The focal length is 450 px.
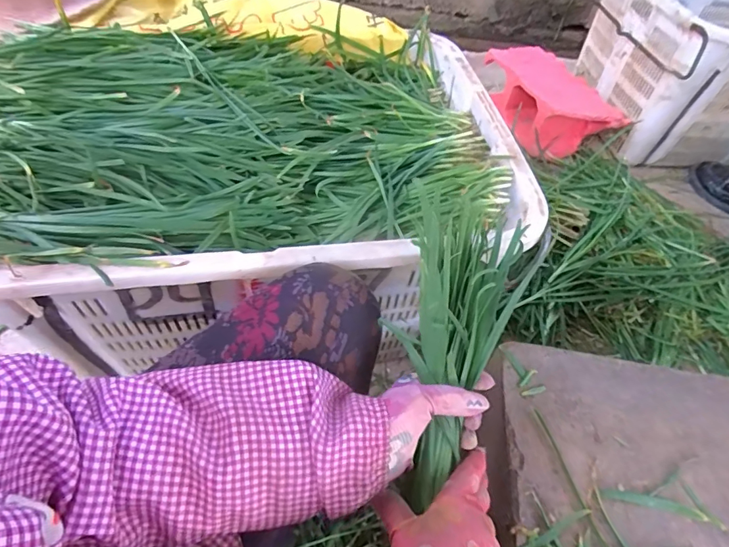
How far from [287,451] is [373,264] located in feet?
0.695

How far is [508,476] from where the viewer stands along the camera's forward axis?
0.486 m

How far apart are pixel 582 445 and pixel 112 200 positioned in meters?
0.590

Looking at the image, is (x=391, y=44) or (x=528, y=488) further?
(x=391, y=44)

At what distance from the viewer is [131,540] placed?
30.8 cm

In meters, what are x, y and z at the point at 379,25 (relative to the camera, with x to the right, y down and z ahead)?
(0.025, -0.408, 0.737)

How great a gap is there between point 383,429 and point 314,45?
2.037ft

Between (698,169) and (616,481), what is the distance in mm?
989

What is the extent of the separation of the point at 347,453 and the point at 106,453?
159 millimetres

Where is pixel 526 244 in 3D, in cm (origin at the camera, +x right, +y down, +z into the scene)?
(18.1, -3.2, 50.2)

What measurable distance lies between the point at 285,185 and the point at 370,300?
0.210 m

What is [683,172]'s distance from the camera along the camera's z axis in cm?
114.9

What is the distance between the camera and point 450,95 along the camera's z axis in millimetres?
742

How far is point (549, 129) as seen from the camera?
112.2 cm

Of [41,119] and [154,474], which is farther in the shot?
[41,119]

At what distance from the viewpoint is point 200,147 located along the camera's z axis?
0.524 m

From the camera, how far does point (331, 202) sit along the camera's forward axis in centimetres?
55.9

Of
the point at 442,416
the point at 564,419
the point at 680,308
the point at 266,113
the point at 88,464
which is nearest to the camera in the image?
the point at 88,464

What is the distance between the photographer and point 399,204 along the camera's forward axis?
54.3 cm

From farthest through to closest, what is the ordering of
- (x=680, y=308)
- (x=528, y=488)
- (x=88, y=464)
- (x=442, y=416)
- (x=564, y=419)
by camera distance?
1. (x=680, y=308)
2. (x=564, y=419)
3. (x=528, y=488)
4. (x=442, y=416)
5. (x=88, y=464)

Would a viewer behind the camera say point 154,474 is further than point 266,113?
No

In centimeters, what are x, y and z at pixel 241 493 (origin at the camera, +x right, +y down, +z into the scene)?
(-8.8, 15.7, 32.0)

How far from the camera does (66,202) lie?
1.596 ft
